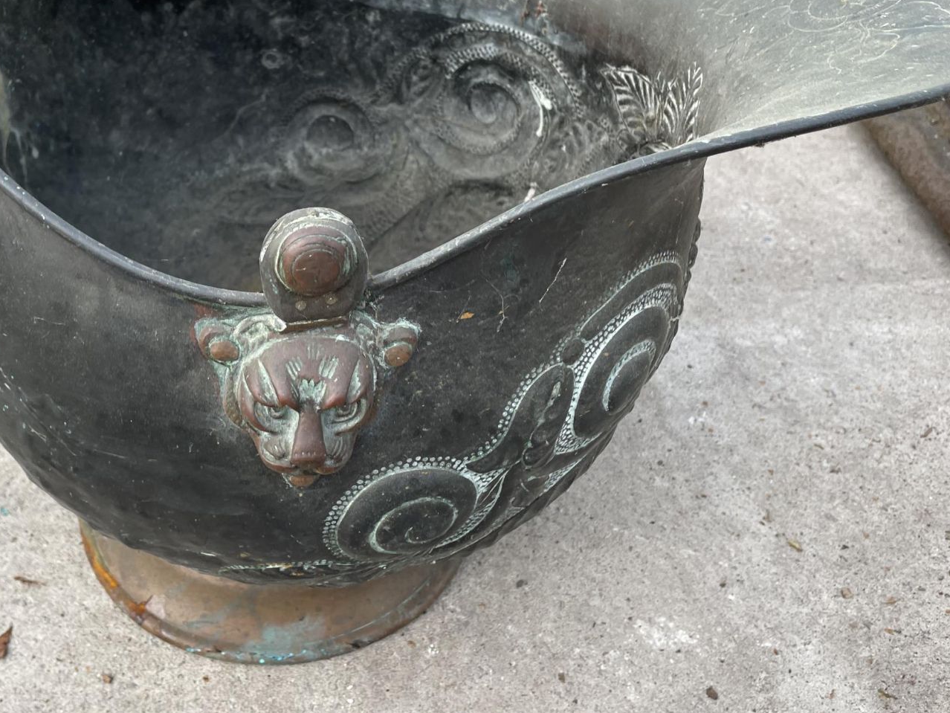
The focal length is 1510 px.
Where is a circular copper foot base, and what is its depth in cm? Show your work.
Location: (260, 605)
Endpoints: (106, 591), (426, 608)
Size in the image = √((426 − 106)² + (608 − 591)²) = 320 px
True size ≈ 15.2 cm
Depth = focal length × true size ÷ size in the image = 1510 × 15.2 ÷ 320 = 71.7 cm
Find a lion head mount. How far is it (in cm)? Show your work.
Location: (306, 349)
Endpoints: (295, 485), (320, 209)
Size in the image = √((320 − 295)² + (485 − 209)²) = 277 px
True size ≈ 9.1 cm
Depth = focal length × true size ÷ size in the image = 1510 × 9.1 ÷ 277 = 49.6 cm
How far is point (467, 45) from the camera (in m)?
0.768
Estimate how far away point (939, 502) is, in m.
0.784
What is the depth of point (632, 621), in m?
0.733
